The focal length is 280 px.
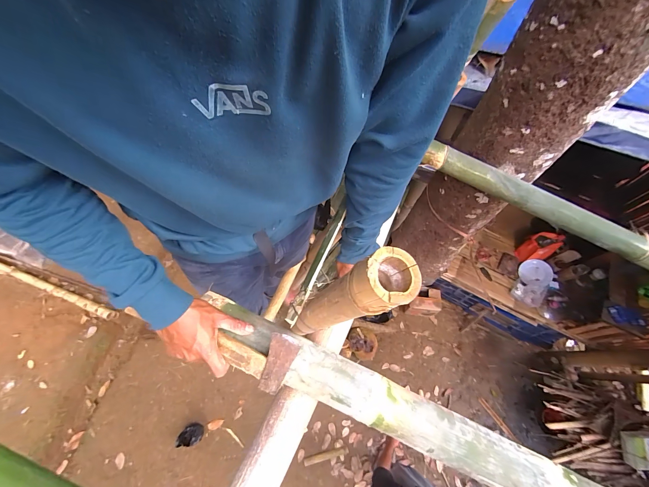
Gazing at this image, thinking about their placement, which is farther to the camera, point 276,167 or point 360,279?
point 276,167

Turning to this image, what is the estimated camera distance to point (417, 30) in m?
0.212

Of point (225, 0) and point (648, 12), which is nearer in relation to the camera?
point (225, 0)

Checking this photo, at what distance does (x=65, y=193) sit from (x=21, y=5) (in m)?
0.222

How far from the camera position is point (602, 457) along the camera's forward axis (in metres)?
1.750

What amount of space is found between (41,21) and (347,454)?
2.717 meters

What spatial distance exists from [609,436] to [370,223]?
2517 millimetres

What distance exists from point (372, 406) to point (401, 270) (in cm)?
31.5

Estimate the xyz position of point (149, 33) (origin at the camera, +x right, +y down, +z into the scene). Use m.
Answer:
(-0.097, -0.116, 0.157)

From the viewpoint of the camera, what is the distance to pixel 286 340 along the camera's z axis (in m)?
0.413

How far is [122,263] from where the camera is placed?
0.351 meters

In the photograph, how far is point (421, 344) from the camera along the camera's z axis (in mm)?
2502

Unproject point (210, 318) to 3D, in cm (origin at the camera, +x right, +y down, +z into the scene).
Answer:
(-16.7, 11.0, 41.4)

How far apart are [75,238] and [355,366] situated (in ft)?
1.391

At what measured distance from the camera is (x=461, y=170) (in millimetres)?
580

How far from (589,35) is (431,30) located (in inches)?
13.96

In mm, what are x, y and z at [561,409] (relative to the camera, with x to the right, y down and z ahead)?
(1689, 1181, 2015)

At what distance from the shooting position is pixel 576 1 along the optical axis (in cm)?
37.9

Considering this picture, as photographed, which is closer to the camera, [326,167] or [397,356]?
[326,167]

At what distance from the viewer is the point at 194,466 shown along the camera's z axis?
214.2 cm

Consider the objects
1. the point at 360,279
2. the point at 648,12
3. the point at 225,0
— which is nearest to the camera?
the point at 225,0

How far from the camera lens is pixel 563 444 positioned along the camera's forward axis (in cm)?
192.3

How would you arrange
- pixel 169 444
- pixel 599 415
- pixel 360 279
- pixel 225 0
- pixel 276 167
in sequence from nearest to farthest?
pixel 225 0
pixel 360 279
pixel 276 167
pixel 599 415
pixel 169 444
